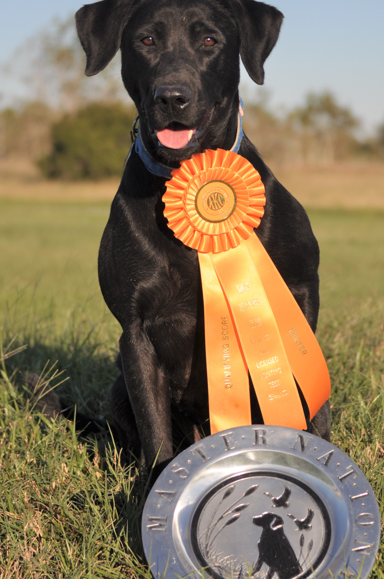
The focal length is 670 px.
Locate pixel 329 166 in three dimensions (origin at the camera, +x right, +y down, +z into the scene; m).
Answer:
(9.25, -8.25, 44.79)

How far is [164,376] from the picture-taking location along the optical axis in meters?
2.65

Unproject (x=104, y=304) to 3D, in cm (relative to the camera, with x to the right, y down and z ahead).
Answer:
(-68, 11, 522)

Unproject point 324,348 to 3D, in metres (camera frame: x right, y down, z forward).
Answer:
(0.74, 0.33, 3.75)

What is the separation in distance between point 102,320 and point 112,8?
2309 millimetres

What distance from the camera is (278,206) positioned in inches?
104

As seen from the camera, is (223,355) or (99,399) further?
(99,399)

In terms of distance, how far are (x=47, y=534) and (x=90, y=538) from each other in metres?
0.23

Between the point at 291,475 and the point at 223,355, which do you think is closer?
the point at 291,475

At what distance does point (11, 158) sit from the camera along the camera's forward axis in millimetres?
60125

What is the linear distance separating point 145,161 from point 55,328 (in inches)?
96.8

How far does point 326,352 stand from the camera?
3684 mm

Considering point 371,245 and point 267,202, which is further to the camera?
point 371,245

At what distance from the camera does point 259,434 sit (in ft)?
6.93

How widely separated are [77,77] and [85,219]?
37818 millimetres

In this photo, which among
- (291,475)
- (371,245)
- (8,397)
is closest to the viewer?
(291,475)

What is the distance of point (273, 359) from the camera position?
8.30 ft

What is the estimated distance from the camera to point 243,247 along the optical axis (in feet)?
8.31

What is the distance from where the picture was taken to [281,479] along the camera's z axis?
2.06 meters

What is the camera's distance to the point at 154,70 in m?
2.53

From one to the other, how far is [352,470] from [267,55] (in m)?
1.75

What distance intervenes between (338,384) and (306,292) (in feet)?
2.69

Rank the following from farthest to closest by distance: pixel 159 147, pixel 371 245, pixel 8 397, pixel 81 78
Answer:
pixel 81 78
pixel 371 245
pixel 8 397
pixel 159 147
